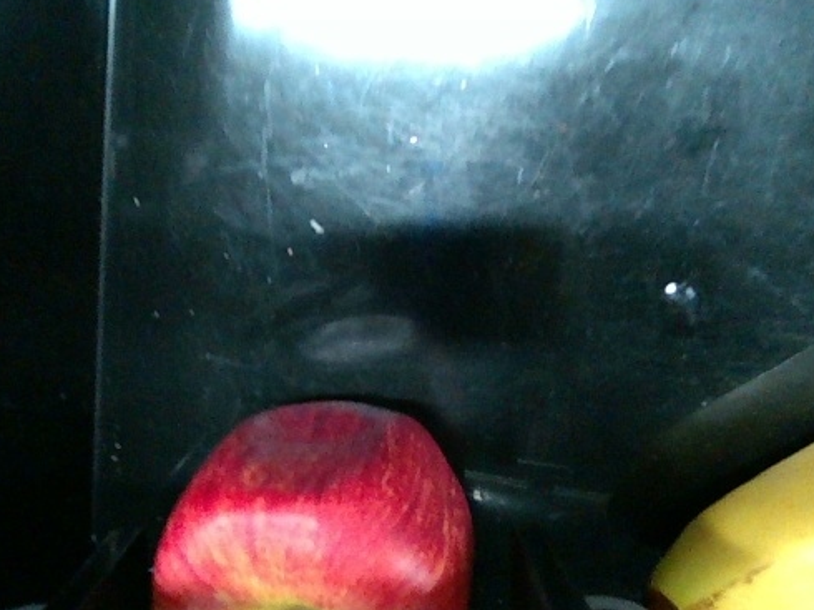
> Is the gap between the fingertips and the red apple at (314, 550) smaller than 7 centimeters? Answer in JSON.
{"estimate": true}
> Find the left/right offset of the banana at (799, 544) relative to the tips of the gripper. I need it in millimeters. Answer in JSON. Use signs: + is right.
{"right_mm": 104}
